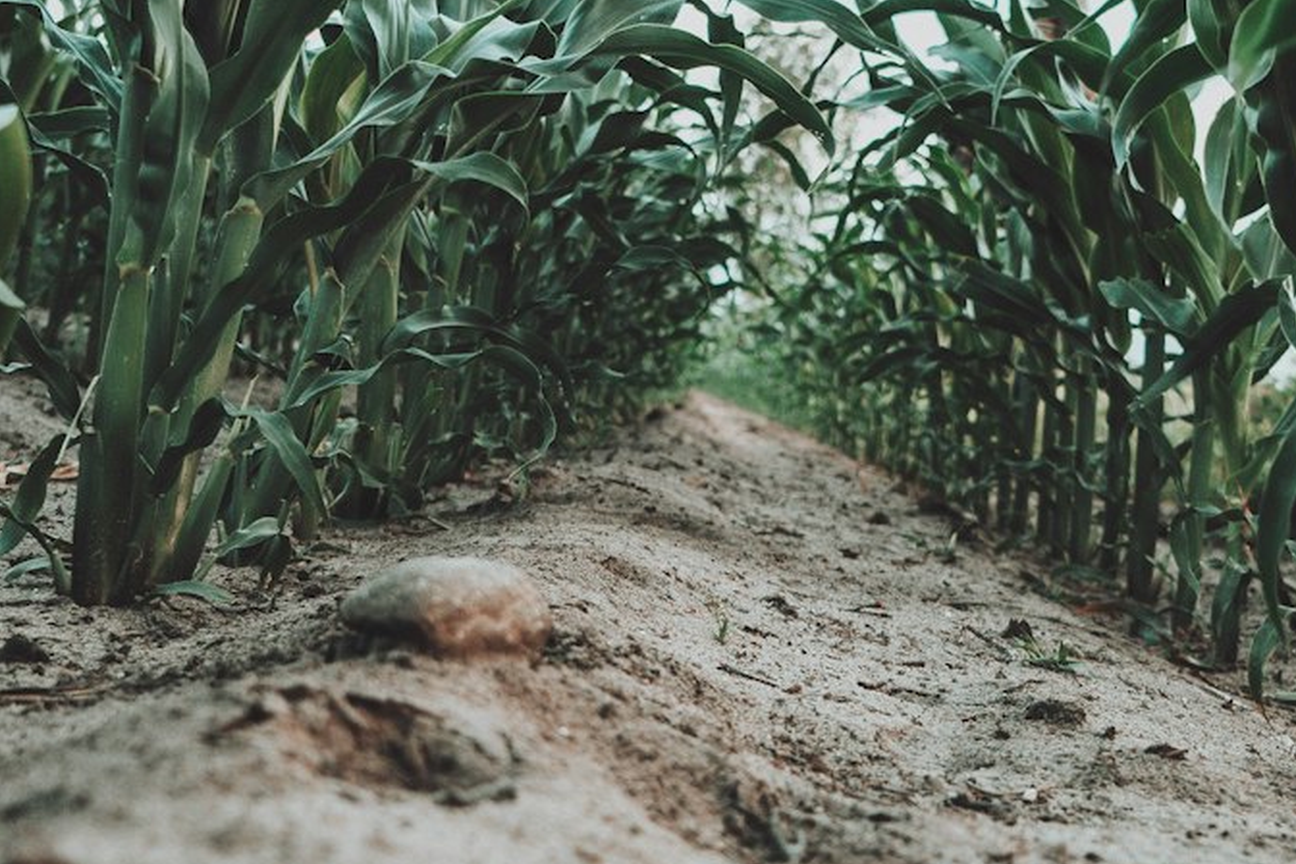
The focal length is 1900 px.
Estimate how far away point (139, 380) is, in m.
0.98
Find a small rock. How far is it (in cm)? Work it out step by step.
Position in the image: (452, 608)
Edges: (342, 604), (552, 616)
Apparent size = √((552 - 342)² + (616 - 604)²) = 210 px
Real size ≈ 8.4 cm
Distance from the camera = focal length · real size / apparent size = 1900 · 8.4 / 210 = 76.0 cm
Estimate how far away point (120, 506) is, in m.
0.99
